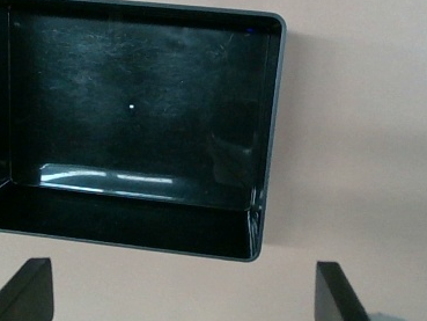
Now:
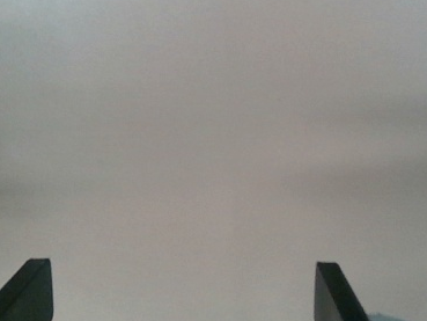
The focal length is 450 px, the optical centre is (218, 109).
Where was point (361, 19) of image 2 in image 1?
[340, 64]
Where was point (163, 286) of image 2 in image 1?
[99, 296]
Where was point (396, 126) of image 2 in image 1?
[357, 178]
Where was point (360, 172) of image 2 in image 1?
[314, 216]
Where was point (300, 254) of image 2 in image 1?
[241, 287]
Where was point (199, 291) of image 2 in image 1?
[134, 307]
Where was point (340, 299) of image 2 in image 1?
on the gripper
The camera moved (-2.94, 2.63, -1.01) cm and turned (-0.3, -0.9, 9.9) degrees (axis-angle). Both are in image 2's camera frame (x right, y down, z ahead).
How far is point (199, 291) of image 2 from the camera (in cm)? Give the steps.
Match in image 1: (134, 307)
Lens distortion: small
Corrected for the turn = (134, 307) rotated by (0.3, 0.9, -9.9) degrees = (176, 315)
Disparity in y = 315 - 291 = 24 px
Pixels from centre = 315 - 109 = 206 px
Depth = (focal length × move down - pixels from centre × move ahead) / disparity = (450 × 2.63 - 206 × (-1.01)) / 24 = (1183.5 - (-208.06)) / 24 = 1391.56 / 24 = 58.0 cm
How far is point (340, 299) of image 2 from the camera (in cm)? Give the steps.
Match in image 1: it moves with the camera, so can't triangulate
Estimated depth ≈ 12.3 cm
